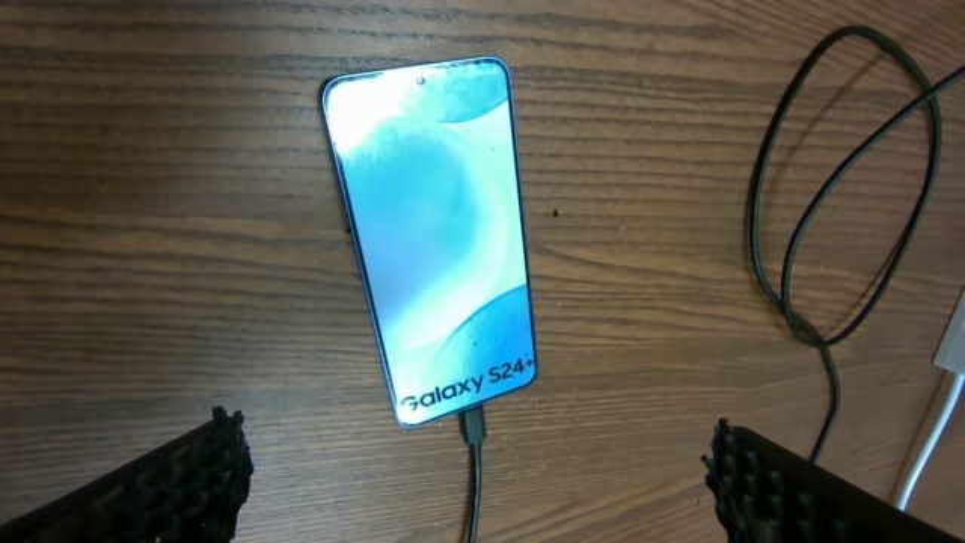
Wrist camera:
how wide the phone located at (416, 118) is (centimeters)? Use a full sentence. To fit around the phone located at (416, 118), the fingers should spread 7.3 centimetres.
